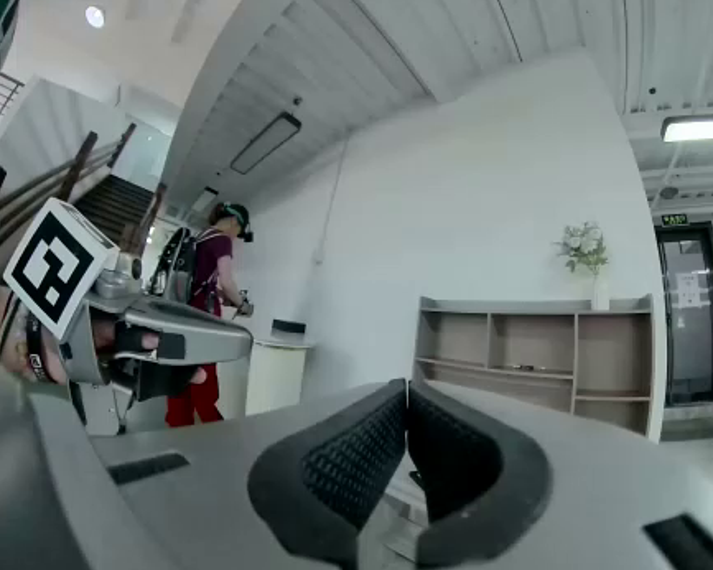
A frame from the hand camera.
Depth comparison between the surface at x=260, y=346 and the surface at x=287, y=216: which is farther?
Options: the surface at x=260, y=346 | the surface at x=287, y=216
Answer: the surface at x=287, y=216
Depth comparison between the surface at x=521, y=373 and the surface at x=484, y=30: which is farther?
Options: the surface at x=484, y=30 | the surface at x=521, y=373
Answer: the surface at x=484, y=30
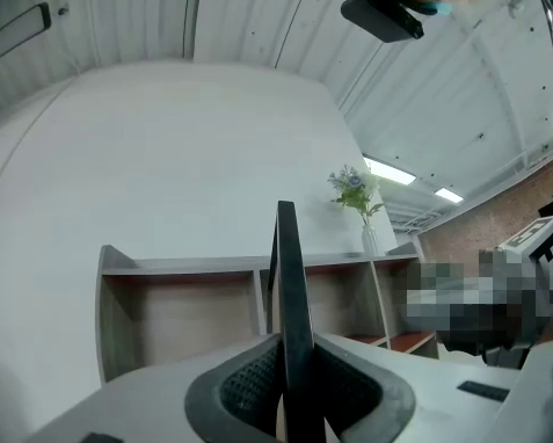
Depth comparison between the surface at x=143, y=164 and the surface at x=365, y=271: which is farther?
Options: the surface at x=365, y=271 | the surface at x=143, y=164
Answer: the surface at x=143, y=164
